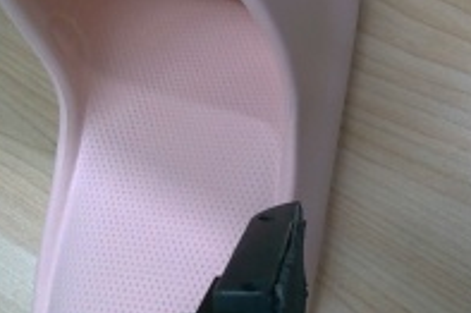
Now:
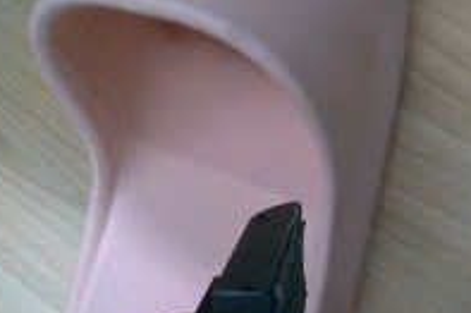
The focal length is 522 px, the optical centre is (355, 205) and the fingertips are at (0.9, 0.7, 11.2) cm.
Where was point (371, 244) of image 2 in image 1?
[339, 165]
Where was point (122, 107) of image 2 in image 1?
[85, 42]
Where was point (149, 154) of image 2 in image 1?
[115, 87]
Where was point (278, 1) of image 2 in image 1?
out of view
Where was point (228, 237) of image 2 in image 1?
[198, 166]
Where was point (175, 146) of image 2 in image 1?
[140, 78]
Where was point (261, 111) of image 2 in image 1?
[224, 39]
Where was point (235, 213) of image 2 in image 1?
[203, 139]
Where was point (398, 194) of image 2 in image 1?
[363, 116]
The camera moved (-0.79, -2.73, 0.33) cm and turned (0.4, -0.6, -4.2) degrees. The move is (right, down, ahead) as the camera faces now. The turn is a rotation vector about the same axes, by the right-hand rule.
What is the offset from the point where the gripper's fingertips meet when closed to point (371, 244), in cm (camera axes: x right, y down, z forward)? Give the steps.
Same point in image 1: (339, 165)
Lens distortion: small
Corrected for the turn = (339, 165) rotated by (-0.4, 0.6, 4.2) degrees = (347, 168)
Shift in y = 168 − 244 = -76 px
Pixels from centre = 168 − 205 = -37 px
Depth = (focal length × move down − pixels from centre × move ahead) / shift = (522 × (-2.73) − (-37) × 0.33) / (-76) = (-1425.06 − (-12.21)) / (-76) = -1412.85 / (-76) = 18.6 cm
Right of the camera = (x − centre x) × depth / focal length = (371 − 355) × 18.6 / 522 = 0.6 cm
Down from the camera = (y − centre y) × depth / focal length = (244 − 205) × 18.6 / 522 = 1.4 cm
From the fingertips = (right, down, depth) − fingertips = (0.6, 1.4, 18.6) − (0.9, 0.7, 11.2) = (-0.3, 0.7, 7.4) cm
Between the fingers? no
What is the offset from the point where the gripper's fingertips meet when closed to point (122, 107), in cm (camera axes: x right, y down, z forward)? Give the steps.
Same point in image 1: (85, 42)
Lens distortion: small
Corrected for the turn = (85, 42) rotated by (-0.4, 0.6, 4.2) degrees = (105, 28)
Shift in y = 28 − 107 = -79 px
Pixels from centre = 28 − 205 = -177 px
Depth = (focal length × move down − pixels from centre × move ahead) / shift = (522 × (-2.73) − (-177) × 0.33) / (-79) = (-1425.06 − (-58.41)) / (-79) = -1366.65 / (-79) = 17.3 cm
Right of the camera = (x − centre x) × depth / focal length = (122 − 355) × 17.3 / 522 = -7.7 cm
Down from the camera = (y − centre y) × depth / focal length = (107 − 205) × 17.3 / 522 = -3.2 cm
From the fingertips = (right, down, depth) − fingertips = (-7.7, -3.2, 17.3) − (0.9, 0.7, 11.2) = (-8.6, -3.9, 6.1) cm
Between the fingers? no
